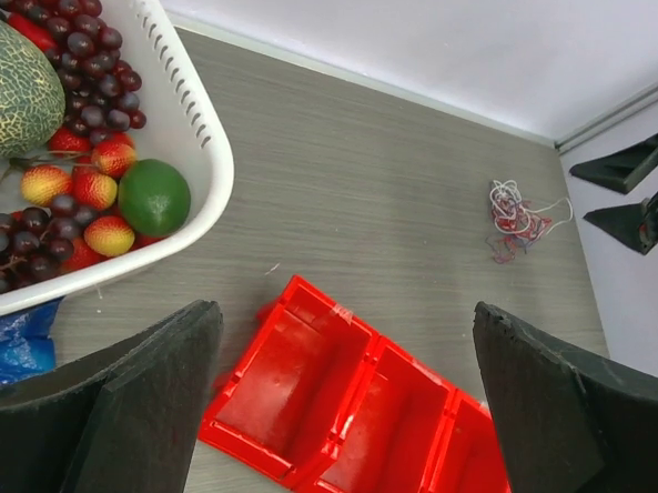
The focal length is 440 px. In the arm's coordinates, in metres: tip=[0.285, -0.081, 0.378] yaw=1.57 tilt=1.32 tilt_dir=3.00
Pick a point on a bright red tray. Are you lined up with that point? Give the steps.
Bright red tray: at (326, 408)
Spot straight below the gripper: (177, 396)
Gap right in the image ~ 0.145 m
Gap up in the image ~ -0.008 m
Image right, in the arm's axes = (cos(yaw), sin(yaw)) = (cos(1.57), sin(1.57)) = (0.001, 1.000)
Image up, in the arm's axes = (-sin(yaw), cos(yaw)) = (-1.000, 0.001)
Move = gap right * image right + gap up * image up = 0.145 * (0.001, 1.000) + (-0.008) * (-1.000, 0.001) = (0.008, 0.145) m
Target = tip + move = (0.285, -0.081) + (0.008, 0.145) = (0.293, 0.064) m
Length of the move = sqrt(0.008**2 + 0.145**2) = 0.145 m
Lined up (within 0.02 m)? 0.145 >= 0.02, so no
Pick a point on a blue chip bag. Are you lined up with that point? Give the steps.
Blue chip bag: at (28, 355)
Spot straight below the gripper: (177, 396)
Gap right in the image ~ -0.127 m
Gap up in the image ~ 0.024 m
Image right, in the arm's axes = (cos(yaw), sin(yaw)) = (cos(1.57), sin(1.57)) = (0.001, 1.000)
Image up, in the arm's axes = (-sin(yaw), cos(yaw)) = (-1.000, 0.001)
Move = gap right * image right + gap up * image up = -0.127 * (0.001, 1.000) + 0.024 * (-1.000, 0.001) = (-0.024, -0.127) m
Target = tip + move = (0.285, -0.081) + (-0.024, -0.127) = (0.261, -0.208) m
Length of the move = sqrt((-0.024)**2 + (-0.127)**2) = 0.129 m
Lined up (within 0.02 m)? 0.129 >= 0.02, so no
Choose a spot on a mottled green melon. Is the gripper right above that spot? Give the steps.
Mottled green melon: at (30, 87)
Spot straight below the gripper: (177, 396)
Gap right in the image ~ -0.169 m
Gap up in the image ~ 0.231 m
Image right, in the arm's axes = (cos(yaw), sin(yaw)) = (cos(1.57), sin(1.57)) = (0.001, 1.000)
Image up, in the arm's axes = (-sin(yaw), cos(yaw)) = (-1.000, 0.001)
Move = gap right * image right + gap up * image up = -0.169 * (0.001, 1.000) + 0.231 * (-1.000, 0.001) = (-0.231, -0.169) m
Target = tip + move = (0.285, -0.081) + (-0.231, -0.169) = (0.054, -0.250) m
Length of the move = sqrt((-0.231)**2 + (-0.169)**2) = 0.286 m
Lined up (within 0.02 m)? 0.286 >= 0.02, so no
